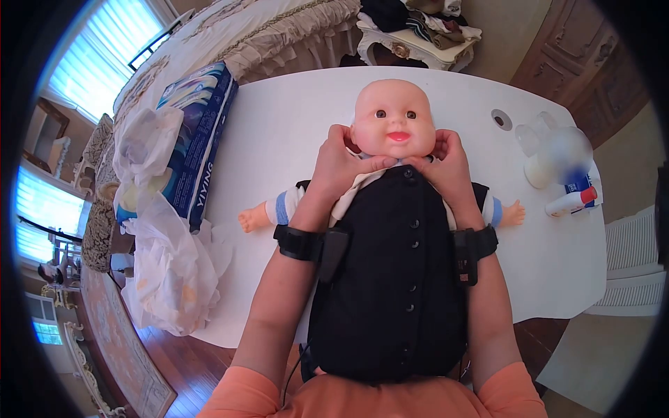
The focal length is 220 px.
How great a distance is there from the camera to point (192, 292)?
0.785 feet

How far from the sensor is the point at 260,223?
319 millimetres

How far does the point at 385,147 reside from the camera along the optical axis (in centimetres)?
22.9

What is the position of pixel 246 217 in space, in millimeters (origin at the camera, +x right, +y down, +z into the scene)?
(-152, 3, 306)

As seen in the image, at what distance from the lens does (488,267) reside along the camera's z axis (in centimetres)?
22.2

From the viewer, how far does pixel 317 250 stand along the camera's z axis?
0.844ft

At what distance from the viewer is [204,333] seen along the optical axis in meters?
0.290

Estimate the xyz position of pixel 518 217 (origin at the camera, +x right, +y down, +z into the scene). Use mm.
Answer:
(295, 3, 276)

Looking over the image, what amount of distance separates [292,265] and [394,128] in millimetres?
197

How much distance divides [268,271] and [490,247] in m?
0.288

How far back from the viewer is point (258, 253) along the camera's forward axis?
1.073ft

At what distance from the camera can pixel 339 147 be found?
261mm

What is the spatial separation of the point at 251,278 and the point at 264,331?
125 mm

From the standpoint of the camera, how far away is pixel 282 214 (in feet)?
0.946

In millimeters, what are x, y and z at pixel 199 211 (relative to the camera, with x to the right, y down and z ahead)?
(-251, -8, 308)

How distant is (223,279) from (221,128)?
0.289 metres
